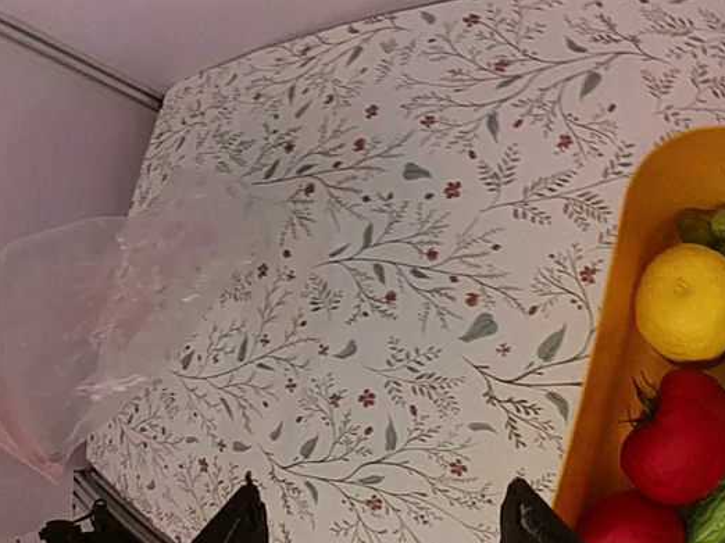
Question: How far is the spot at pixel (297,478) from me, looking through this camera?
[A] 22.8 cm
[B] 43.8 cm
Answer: B

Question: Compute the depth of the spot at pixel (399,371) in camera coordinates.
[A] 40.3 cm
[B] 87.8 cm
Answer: A

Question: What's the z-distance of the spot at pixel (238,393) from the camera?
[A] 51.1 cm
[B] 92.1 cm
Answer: A

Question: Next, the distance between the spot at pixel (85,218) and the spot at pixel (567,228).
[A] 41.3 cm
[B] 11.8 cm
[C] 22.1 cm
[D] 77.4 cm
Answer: D

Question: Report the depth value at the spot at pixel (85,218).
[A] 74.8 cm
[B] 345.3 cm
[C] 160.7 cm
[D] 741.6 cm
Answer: A

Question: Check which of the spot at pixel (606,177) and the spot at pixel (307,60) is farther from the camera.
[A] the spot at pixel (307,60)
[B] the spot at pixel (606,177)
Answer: A

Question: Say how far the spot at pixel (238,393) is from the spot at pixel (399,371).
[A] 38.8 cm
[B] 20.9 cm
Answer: B

